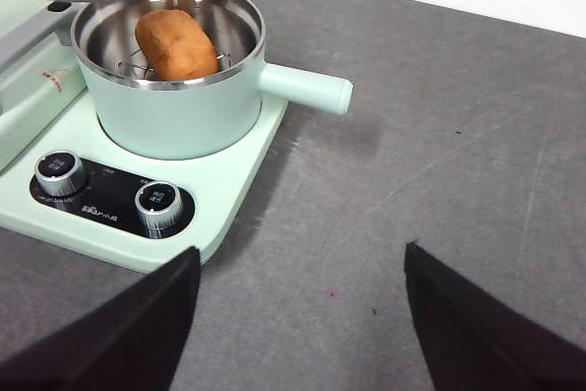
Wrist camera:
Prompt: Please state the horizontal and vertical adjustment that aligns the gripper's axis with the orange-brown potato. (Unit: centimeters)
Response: left: 10.1, then up: 1.8

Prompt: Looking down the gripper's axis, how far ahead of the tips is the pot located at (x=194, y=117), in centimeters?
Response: 23.9

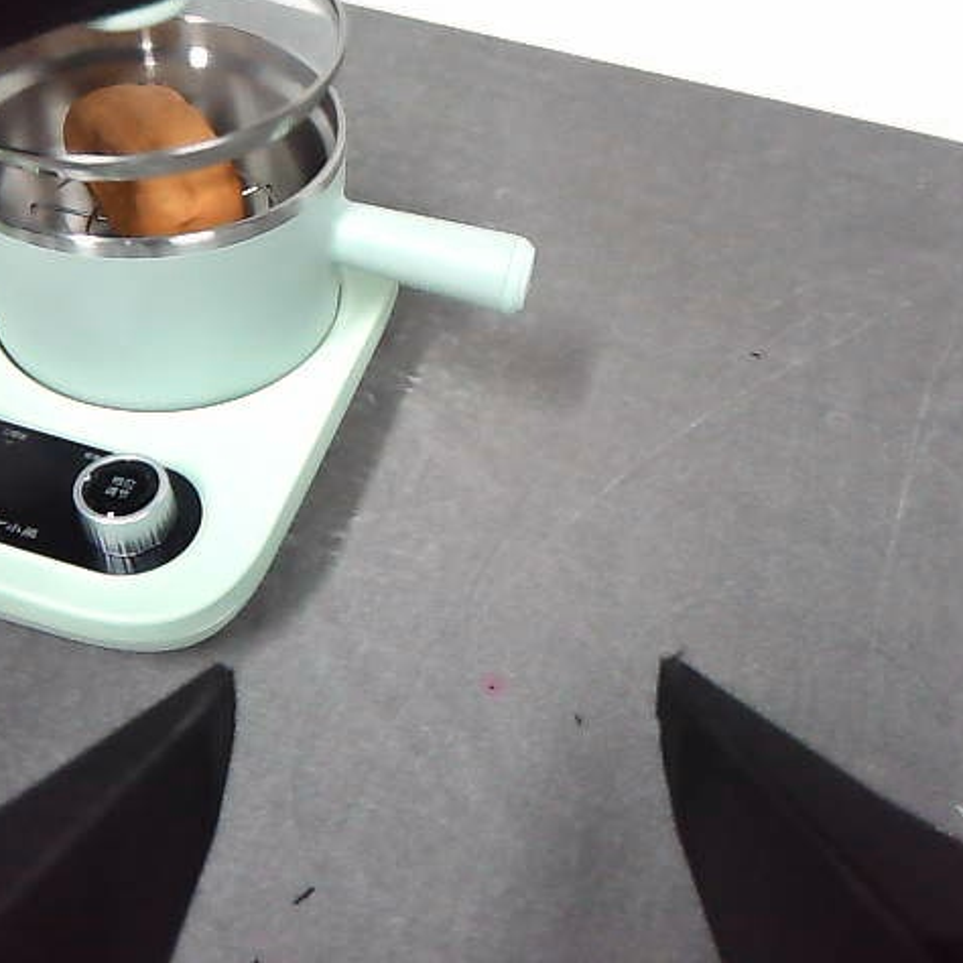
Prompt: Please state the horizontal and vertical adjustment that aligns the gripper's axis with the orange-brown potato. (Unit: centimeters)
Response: left: 12.4, then up: 7.1

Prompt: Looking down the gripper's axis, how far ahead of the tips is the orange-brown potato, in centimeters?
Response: 28.1

